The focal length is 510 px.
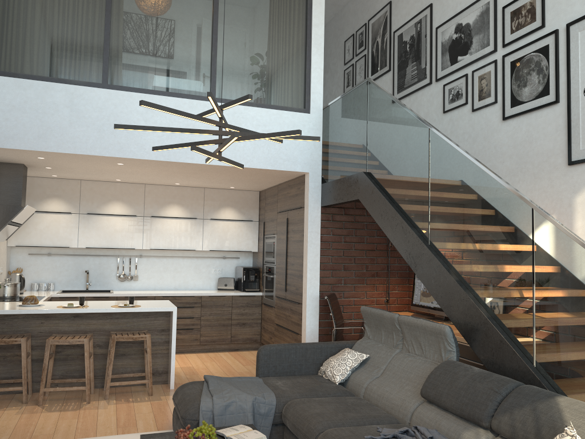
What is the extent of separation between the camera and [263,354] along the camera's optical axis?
4316 mm

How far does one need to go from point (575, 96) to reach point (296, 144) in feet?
9.48

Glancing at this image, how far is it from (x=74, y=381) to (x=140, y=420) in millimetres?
1131

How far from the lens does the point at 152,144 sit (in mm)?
5368

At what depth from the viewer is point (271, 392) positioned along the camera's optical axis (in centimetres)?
375

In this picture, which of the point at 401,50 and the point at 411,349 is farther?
the point at 401,50

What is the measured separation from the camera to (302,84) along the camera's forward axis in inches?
238

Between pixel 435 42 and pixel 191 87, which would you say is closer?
pixel 191 87

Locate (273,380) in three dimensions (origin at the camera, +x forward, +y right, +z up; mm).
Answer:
(4130, -156, -1311)

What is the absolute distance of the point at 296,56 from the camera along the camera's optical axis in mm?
6037

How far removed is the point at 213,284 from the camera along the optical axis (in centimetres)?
791

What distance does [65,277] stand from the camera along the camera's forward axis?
284 inches

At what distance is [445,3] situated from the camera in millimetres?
5846

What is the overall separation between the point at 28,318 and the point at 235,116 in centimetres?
301

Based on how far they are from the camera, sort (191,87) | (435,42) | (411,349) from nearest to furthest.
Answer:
(411,349), (191,87), (435,42)

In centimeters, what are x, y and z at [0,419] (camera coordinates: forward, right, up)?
(427, -246, -168)

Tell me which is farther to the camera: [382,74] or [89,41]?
[382,74]

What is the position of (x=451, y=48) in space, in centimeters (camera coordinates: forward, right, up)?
(568, 179, 191)

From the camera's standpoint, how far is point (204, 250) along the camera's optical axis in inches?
298

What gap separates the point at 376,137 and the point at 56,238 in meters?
4.62

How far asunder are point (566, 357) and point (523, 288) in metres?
0.46

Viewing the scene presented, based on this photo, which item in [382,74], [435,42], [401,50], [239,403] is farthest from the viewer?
[382,74]

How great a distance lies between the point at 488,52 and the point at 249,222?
13.7 ft
